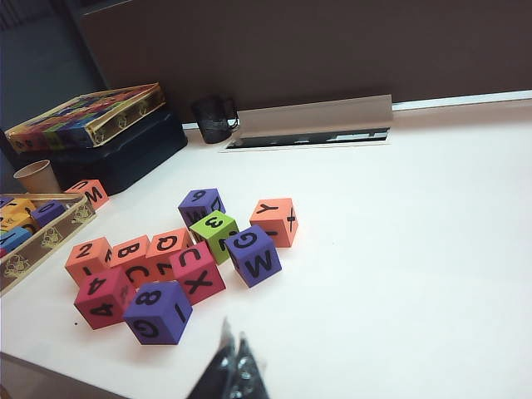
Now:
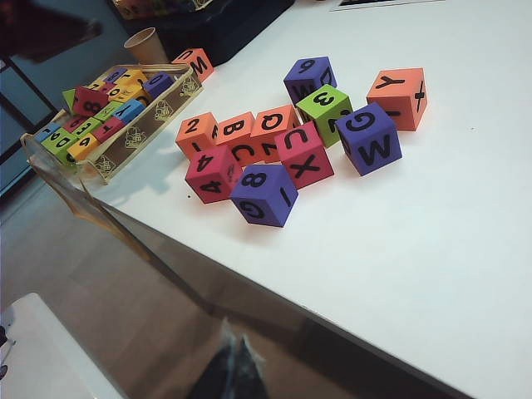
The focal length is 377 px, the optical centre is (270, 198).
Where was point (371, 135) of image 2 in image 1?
[255, 250]
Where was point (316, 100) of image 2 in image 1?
[207, 223]
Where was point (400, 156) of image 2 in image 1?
[280, 269]
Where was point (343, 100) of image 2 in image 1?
[231, 223]
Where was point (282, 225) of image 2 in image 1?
[176, 342]
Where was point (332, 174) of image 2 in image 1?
[223, 287]
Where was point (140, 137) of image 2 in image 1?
[22, 265]
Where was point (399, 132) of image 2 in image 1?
[277, 248]
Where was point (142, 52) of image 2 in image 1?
[33, 182]
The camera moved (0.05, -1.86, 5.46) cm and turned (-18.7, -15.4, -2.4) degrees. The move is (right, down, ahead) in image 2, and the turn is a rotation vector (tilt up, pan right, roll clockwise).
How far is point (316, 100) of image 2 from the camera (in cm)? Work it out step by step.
Match in image 1: (207, 223)
Lens distortion: small
Without the rotation = (207, 223) rotated by (18.7, 15.4, 2.4) degrees = (311, 97)
Disparity in x = 311 - 316 = -5 px, too small to triangulate
Estimated depth ≈ 47.5 cm
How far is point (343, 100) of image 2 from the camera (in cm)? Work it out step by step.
Match in image 1: (231, 223)
Lens distortion: small
Without the rotation = (231, 223) rotated by (18.7, 15.4, 2.4) degrees = (336, 97)
Disparity in x = 336 - 343 = -7 px, too small to triangulate
Estimated depth ≈ 45.3 cm
